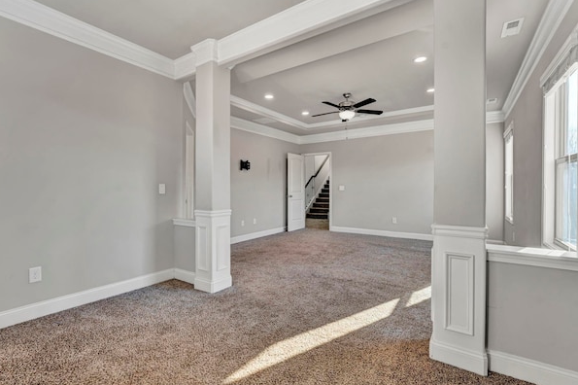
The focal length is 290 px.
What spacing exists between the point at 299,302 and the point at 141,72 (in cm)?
315

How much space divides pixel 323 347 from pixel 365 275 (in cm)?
194

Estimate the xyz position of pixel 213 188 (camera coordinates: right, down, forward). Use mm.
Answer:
(-854, -51, 3276)

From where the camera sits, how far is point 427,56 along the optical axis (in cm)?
340

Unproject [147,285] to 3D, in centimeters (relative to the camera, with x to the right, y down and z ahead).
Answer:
(-168, 109, 345)

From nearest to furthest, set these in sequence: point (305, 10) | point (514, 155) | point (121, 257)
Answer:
1. point (305, 10)
2. point (121, 257)
3. point (514, 155)

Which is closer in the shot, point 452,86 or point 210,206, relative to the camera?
point 452,86

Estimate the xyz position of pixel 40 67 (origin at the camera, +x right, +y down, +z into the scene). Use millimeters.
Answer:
(-2251, -1130, 2596)

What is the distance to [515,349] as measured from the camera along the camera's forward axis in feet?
6.02

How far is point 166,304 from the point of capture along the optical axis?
115 inches

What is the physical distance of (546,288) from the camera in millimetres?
1745

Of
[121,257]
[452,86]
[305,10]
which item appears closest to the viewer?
[452,86]

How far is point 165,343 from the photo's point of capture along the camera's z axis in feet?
7.20

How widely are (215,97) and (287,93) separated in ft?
5.91

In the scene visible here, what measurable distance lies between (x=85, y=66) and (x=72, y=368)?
2692 mm

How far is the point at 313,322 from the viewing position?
2.58m

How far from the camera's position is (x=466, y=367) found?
190 cm

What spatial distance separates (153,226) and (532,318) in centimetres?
360

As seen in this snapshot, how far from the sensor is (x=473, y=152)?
1866mm

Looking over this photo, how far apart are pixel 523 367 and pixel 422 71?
3.34m

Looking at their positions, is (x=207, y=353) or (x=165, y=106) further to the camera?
(x=165, y=106)

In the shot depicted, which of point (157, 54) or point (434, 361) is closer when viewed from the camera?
point (434, 361)

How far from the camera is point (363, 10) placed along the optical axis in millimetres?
2281
